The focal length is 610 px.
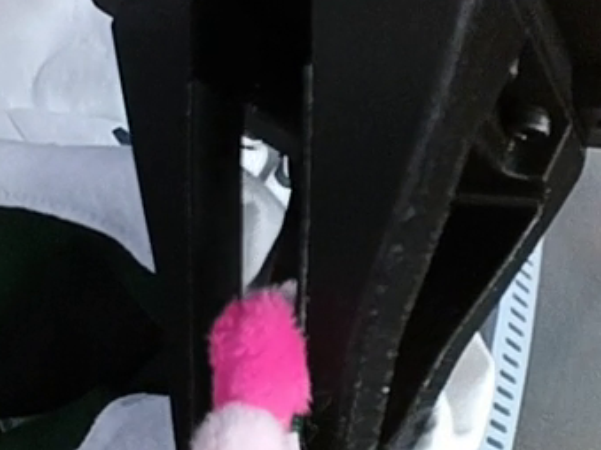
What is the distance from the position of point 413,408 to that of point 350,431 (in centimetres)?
2.2

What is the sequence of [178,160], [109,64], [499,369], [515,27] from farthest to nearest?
1. [499,369]
2. [109,64]
3. [178,160]
4. [515,27]

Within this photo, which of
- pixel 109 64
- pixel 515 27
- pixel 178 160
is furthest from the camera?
pixel 109 64

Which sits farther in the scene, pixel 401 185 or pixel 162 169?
pixel 162 169

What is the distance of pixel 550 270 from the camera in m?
0.416

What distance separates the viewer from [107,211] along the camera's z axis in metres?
0.137

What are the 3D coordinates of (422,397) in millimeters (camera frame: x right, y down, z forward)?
(20, 28, 95)

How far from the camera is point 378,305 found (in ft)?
0.232

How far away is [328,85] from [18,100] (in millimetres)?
185

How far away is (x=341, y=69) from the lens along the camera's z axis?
0.068 metres

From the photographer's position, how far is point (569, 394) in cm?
39.8

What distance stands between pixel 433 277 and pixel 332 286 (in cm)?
3.8

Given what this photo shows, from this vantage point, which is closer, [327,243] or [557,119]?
[327,243]

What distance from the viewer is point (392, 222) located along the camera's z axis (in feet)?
0.222

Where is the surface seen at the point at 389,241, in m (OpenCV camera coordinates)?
(0.010, 0.002, 0.068)

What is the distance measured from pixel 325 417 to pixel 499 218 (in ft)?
0.169

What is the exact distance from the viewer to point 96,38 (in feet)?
0.800

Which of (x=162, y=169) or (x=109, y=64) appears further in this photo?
(x=109, y=64)

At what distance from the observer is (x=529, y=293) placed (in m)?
0.391

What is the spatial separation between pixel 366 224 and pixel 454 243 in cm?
4.3

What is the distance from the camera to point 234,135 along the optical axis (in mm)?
89

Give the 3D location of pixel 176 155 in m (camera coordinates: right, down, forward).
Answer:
(-0.018, -0.010, 0.085)

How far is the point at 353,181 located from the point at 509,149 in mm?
45
